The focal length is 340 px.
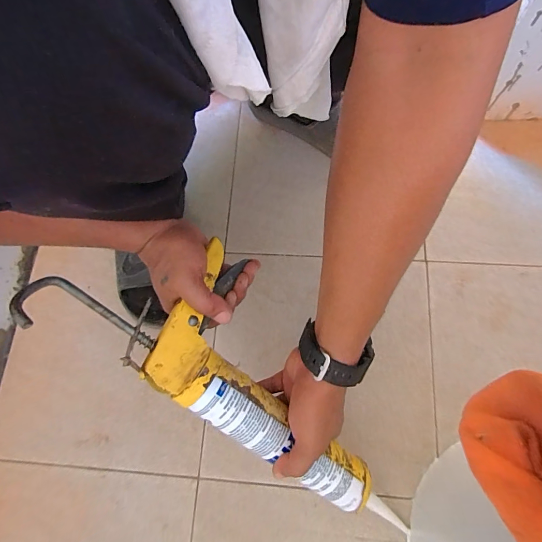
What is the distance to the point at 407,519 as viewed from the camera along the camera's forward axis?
0.428 metres

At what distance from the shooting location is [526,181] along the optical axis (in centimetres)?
49.6

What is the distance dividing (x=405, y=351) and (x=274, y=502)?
0.253 metres

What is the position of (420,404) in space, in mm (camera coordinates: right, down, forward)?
(197, 171, 455)

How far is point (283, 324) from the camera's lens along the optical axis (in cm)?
49.1

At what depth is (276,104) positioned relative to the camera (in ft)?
0.850

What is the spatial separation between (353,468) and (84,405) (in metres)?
0.368

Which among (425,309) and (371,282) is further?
(425,309)

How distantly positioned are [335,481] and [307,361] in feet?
0.477

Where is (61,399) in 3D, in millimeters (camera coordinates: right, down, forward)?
(-293, 177, 512)

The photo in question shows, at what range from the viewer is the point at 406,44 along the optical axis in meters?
0.183

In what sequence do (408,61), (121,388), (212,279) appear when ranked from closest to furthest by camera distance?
1. (408,61)
2. (212,279)
3. (121,388)

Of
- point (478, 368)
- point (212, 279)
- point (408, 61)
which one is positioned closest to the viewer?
point (408, 61)

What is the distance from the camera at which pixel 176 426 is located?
48.8cm

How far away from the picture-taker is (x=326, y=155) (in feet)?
1.745

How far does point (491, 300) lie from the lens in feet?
1.536

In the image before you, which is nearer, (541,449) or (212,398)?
(541,449)

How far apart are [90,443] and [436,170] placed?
1.750 feet

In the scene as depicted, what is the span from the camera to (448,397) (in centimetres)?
45.0

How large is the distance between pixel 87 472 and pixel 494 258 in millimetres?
630

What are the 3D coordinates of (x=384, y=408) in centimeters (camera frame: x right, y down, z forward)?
(14.9, 17.6, 45.6)

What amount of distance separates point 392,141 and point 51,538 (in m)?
0.616

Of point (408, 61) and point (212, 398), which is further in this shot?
point (212, 398)
